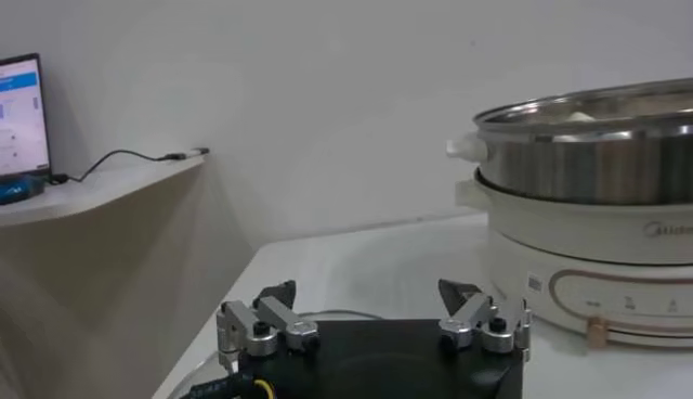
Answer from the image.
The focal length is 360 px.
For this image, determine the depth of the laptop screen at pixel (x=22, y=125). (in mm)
Maybe 694 millimeters.
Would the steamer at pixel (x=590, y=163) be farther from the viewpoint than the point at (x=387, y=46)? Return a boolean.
False
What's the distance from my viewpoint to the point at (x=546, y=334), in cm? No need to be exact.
About 37 centimeters from the camera.
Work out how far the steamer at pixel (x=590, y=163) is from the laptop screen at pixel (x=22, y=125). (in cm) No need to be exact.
About 94 centimeters.
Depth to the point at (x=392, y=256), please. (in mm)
605 millimeters from the camera.
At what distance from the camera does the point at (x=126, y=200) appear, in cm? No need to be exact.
It's roughly 78 centimeters from the lens.
